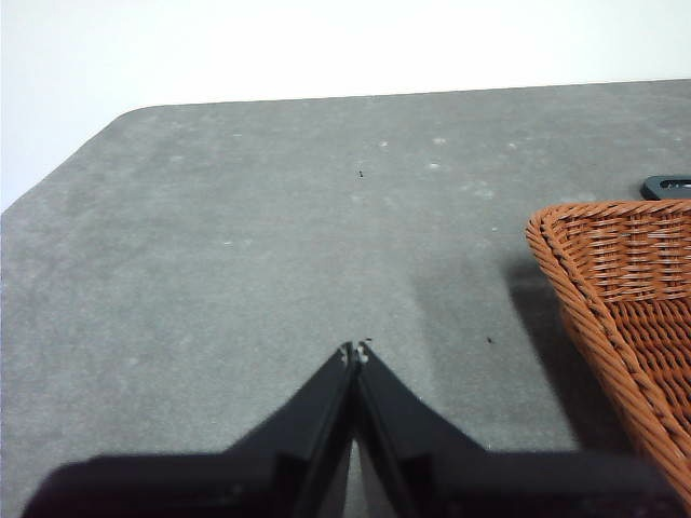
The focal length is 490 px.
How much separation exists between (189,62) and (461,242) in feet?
1.71

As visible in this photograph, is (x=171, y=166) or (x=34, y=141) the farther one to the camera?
(x=34, y=141)

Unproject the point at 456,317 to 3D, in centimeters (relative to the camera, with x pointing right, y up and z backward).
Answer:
(6.6, -3.8, -31.7)

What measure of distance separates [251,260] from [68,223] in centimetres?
18.9

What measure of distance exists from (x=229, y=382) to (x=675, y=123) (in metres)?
0.60

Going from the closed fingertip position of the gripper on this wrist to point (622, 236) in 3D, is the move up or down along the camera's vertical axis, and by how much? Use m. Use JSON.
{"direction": "up", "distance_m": 0.041}

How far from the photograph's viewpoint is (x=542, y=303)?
0.33m

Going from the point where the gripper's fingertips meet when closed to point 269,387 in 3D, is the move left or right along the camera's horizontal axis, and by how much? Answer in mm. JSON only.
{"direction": "left", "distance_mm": 47}

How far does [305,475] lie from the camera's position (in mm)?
70

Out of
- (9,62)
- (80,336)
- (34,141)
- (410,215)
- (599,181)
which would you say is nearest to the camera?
(80,336)

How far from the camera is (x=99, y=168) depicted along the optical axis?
546 mm

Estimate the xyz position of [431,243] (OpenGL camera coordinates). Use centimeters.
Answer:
(6.2, 1.3, -39.2)

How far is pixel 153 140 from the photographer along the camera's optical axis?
61.4cm

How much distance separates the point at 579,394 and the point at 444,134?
395 millimetres

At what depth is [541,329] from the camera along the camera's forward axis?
1.000 ft

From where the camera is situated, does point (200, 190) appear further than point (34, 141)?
No

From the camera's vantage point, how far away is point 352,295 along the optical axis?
0.34 meters

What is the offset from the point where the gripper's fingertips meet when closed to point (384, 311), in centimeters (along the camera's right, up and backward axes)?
(2.1, -0.7, -19.2)

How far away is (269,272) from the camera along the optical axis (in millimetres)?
366

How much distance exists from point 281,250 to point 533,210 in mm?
220

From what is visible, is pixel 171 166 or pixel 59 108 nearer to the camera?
pixel 171 166

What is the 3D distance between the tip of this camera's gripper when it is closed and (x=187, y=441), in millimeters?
156

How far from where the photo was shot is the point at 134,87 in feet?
2.35

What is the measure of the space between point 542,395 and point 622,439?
41 millimetres

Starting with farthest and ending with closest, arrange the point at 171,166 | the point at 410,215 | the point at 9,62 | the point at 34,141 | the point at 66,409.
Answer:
the point at 34,141
the point at 9,62
the point at 171,166
the point at 410,215
the point at 66,409

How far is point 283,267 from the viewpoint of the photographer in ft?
1.22

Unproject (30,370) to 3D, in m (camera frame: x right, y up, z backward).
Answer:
(-0.192, -0.066, -0.293)
